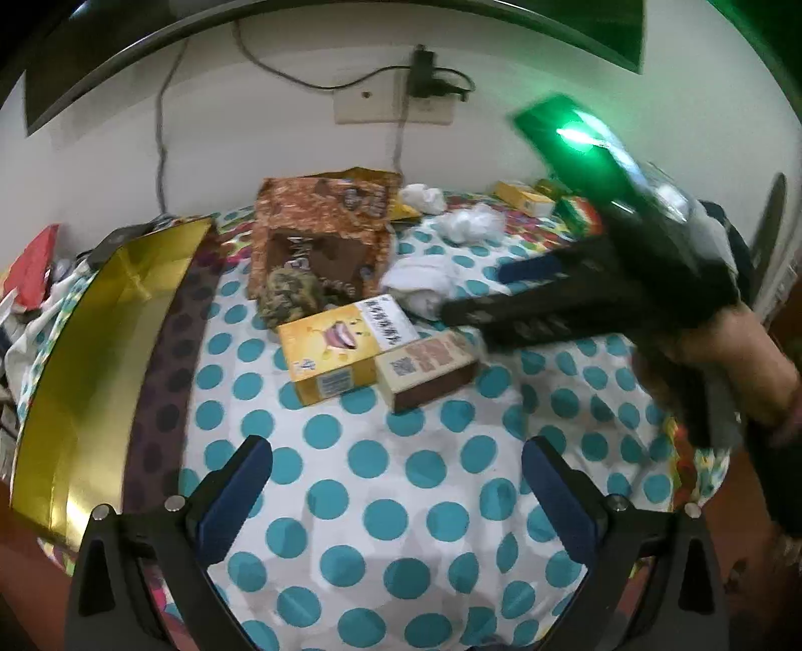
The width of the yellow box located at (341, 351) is 57 mm.
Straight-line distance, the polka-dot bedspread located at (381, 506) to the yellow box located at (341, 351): 96 mm.
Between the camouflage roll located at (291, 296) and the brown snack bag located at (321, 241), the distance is 63 mm.
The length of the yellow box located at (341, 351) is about 85 mm.
